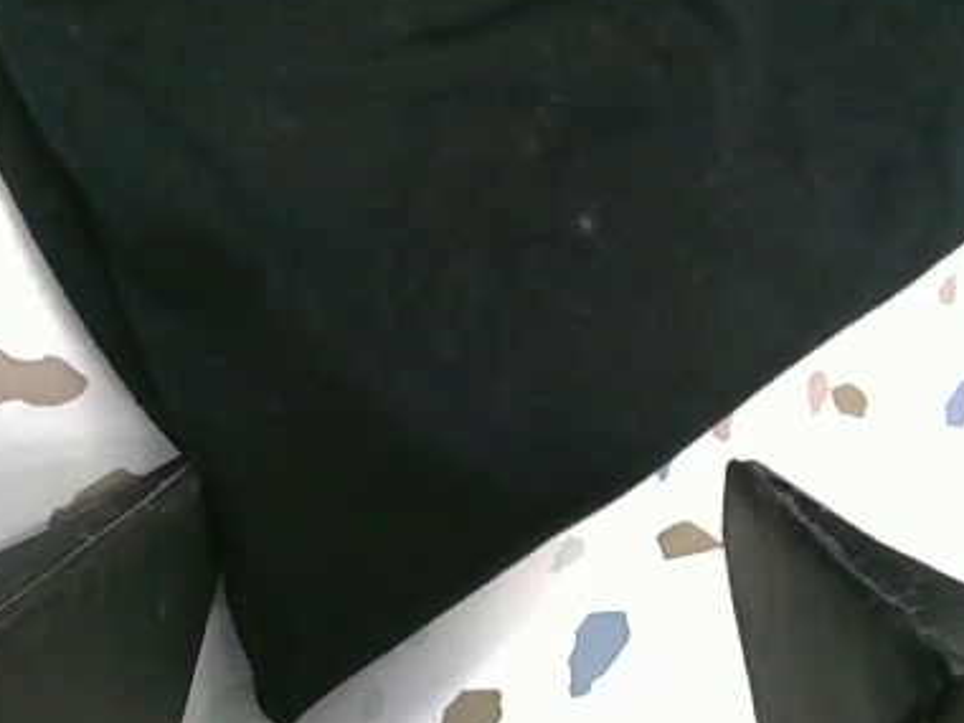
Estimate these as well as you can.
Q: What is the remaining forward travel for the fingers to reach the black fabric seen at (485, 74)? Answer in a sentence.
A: The along-axis distance from the fingertips to the black fabric works out to 0.063 meters.
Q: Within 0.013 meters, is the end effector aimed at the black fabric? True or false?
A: False.
